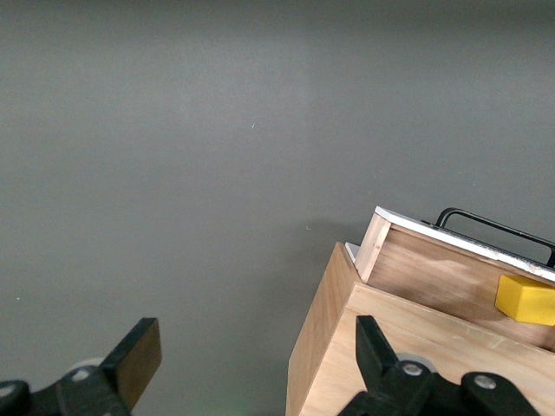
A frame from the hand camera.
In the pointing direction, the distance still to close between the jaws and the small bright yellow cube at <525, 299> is 22.8 cm.
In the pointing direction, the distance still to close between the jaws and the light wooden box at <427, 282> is 29.3 cm.
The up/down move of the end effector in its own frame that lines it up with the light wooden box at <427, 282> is 6.1 cm down.
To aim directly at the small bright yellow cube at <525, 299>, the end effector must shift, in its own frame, down.
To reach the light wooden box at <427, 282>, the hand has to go right.
